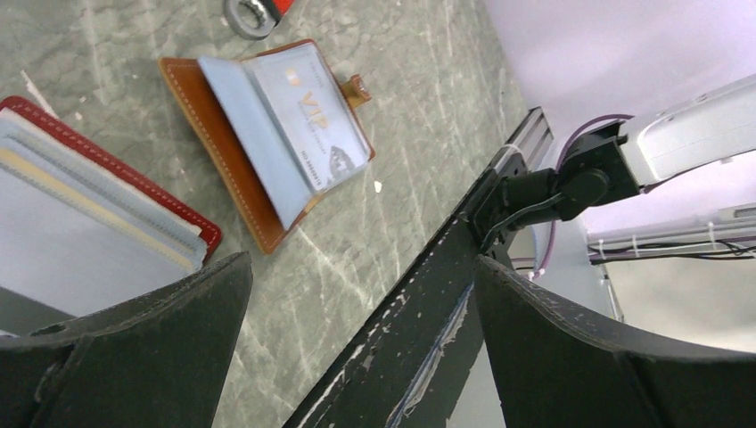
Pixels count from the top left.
Estimate the distance from the camera to the brown card holder.

About 19.1 centimeters.

Longest side of the pale VIP credit card — how long?

close to 9.5 centimeters

